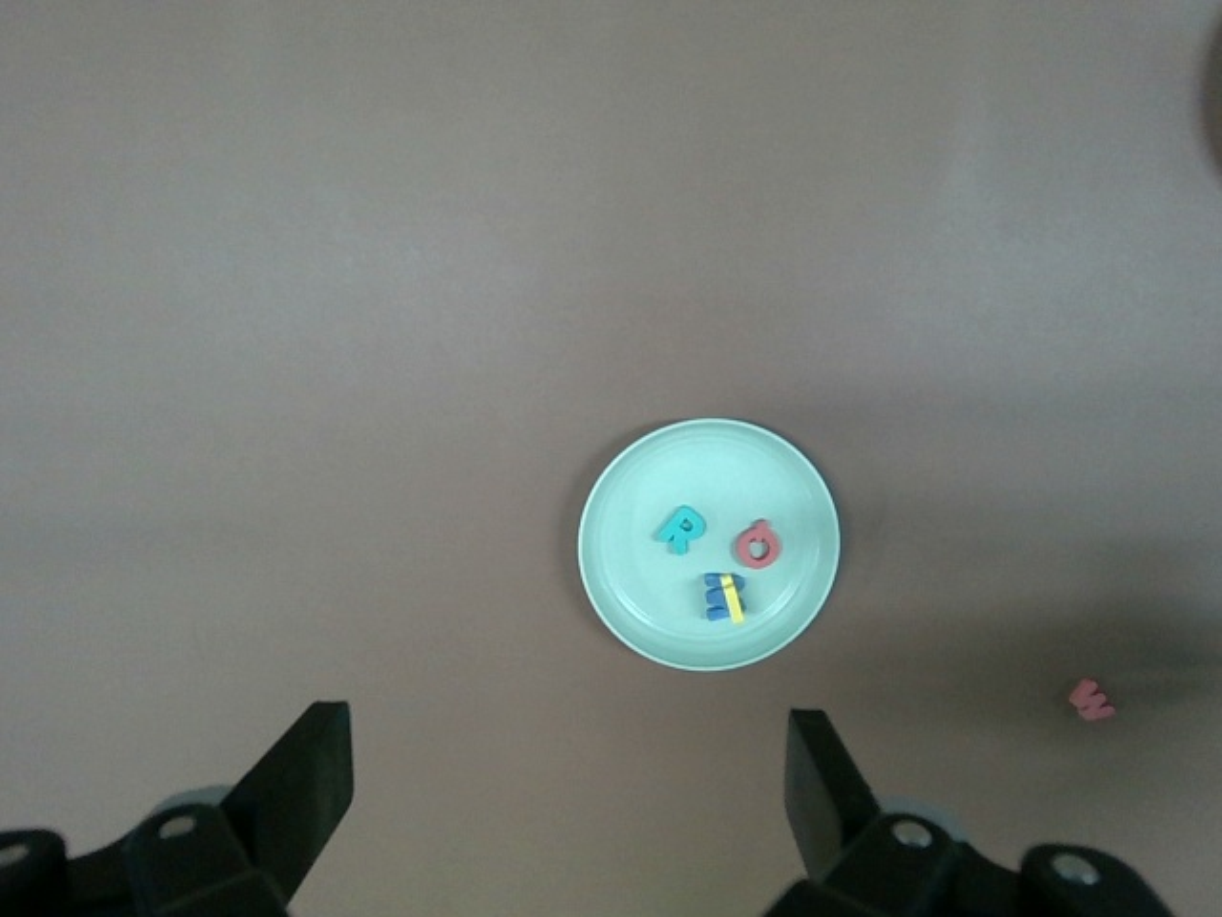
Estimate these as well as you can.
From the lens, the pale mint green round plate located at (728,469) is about 574 millimetres away.
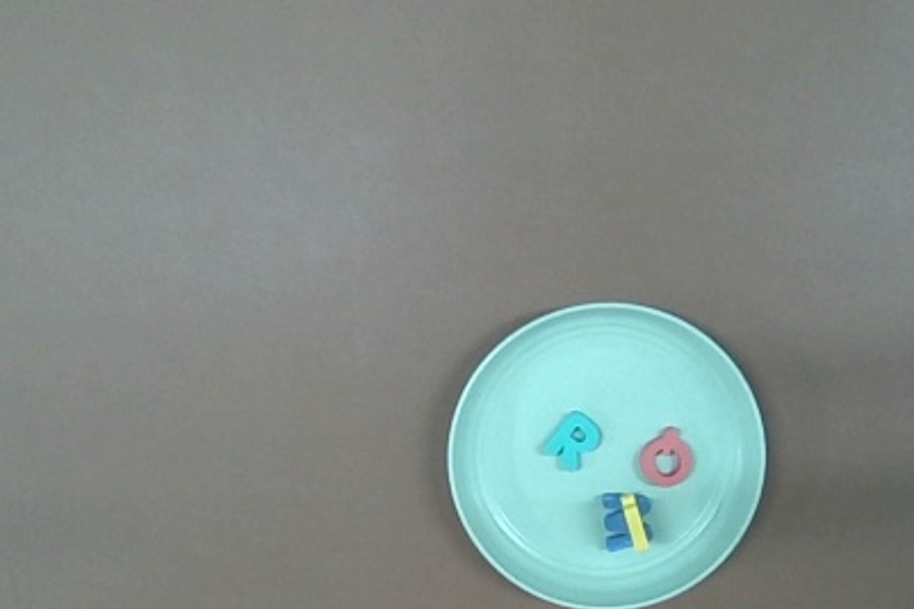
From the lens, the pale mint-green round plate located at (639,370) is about 568 millimetres away.
